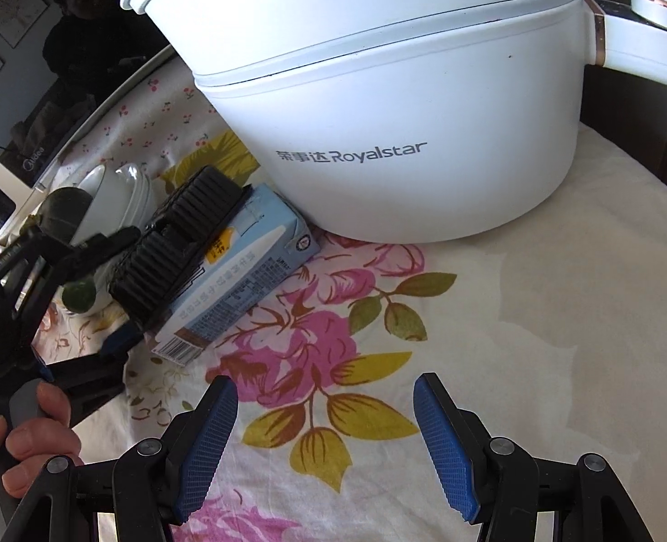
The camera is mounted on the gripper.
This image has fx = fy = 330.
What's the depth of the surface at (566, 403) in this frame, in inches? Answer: About 4.1 inches.
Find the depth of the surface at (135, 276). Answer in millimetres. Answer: About 161 millimetres.
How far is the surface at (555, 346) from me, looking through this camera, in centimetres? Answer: About 11.9 centimetres.
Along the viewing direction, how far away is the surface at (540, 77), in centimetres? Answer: About 8.8 centimetres.
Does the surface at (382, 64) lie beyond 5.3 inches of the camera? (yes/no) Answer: No.
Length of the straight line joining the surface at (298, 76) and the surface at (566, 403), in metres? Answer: About 0.154 metres.
